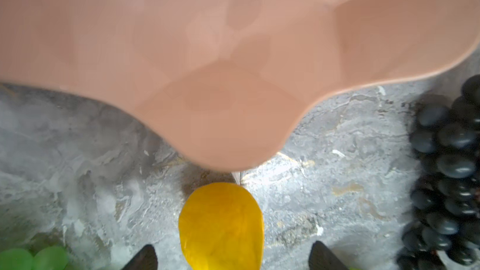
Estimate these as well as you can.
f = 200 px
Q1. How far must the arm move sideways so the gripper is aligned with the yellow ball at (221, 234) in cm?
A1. 0.5cm left

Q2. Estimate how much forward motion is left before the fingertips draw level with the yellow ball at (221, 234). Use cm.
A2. 0.9cm

